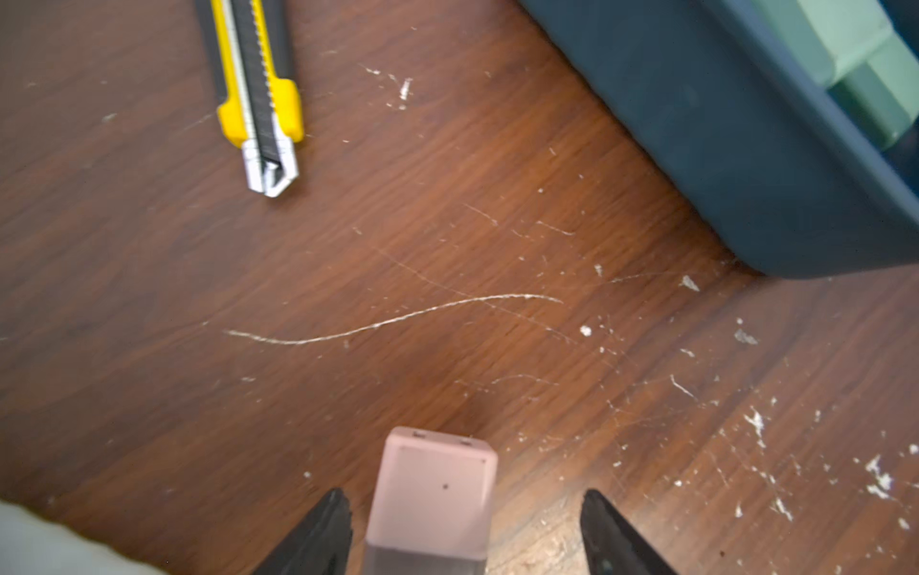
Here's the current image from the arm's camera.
1. Need depth of the yellow-black utility knife at pixel 258,99 from the camera. Use millimetres.
Approx. 129 mm
2. tool tip to the pale pink plug at pixel 433,503, distance please
Use millimetres.
Approx. 14 mm
3. alignment move for the yellow-black utility knife at pixel 258,99, in millimetres?
81 mm to the left and 101 mm up
